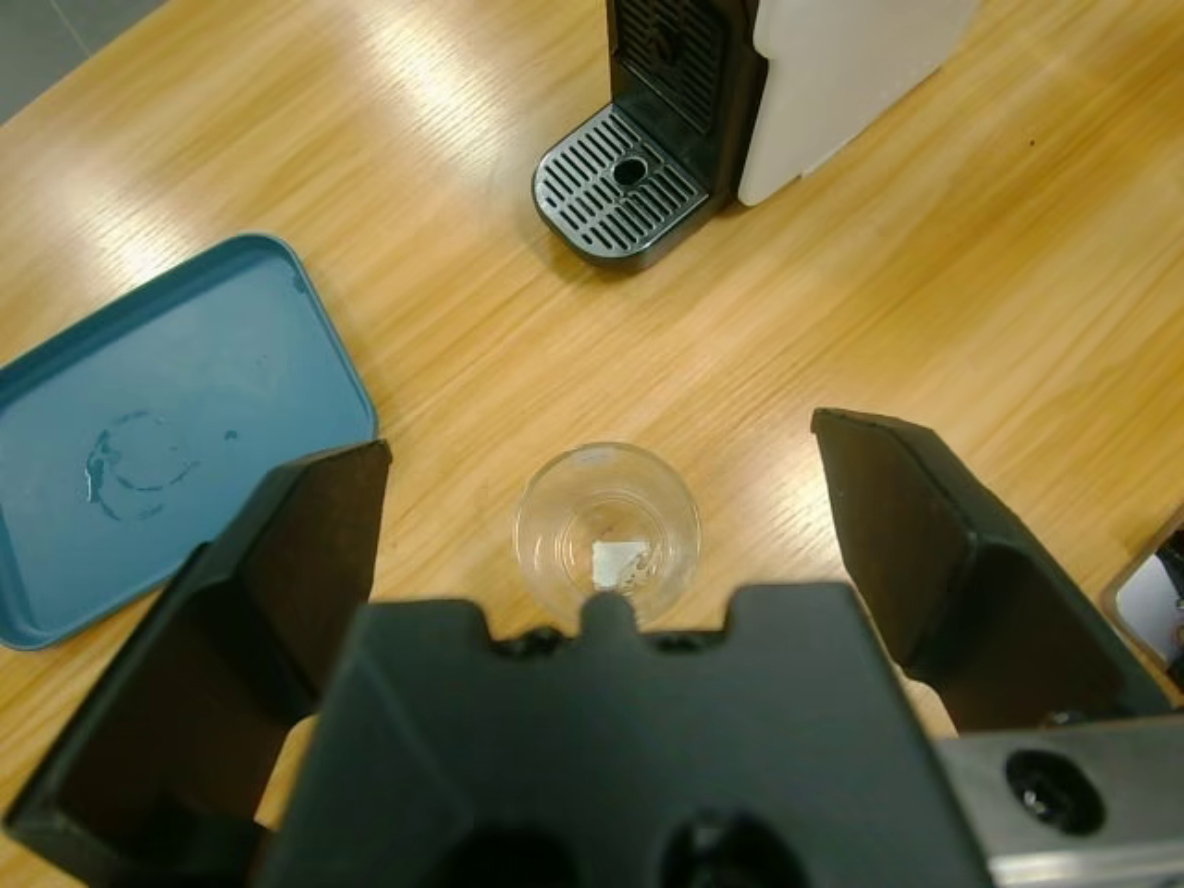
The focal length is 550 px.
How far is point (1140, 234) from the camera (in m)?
0.307
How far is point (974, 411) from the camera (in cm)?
29.1
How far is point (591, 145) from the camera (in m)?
0.307
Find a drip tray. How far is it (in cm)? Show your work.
Pixel: (611, 189)
Edge pixels: (567, 240), (658, 144)
Span in pixels = √((658 − 567)² + (240 − 144)²) = 132 px
True span ≈ 7.5 cm
Distance = focal length × true span ÷ span in pixels = 550 × 7.5 ÷ 132 = 31.2 cm
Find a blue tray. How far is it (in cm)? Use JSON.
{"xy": [154, 411], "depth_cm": 31.3}
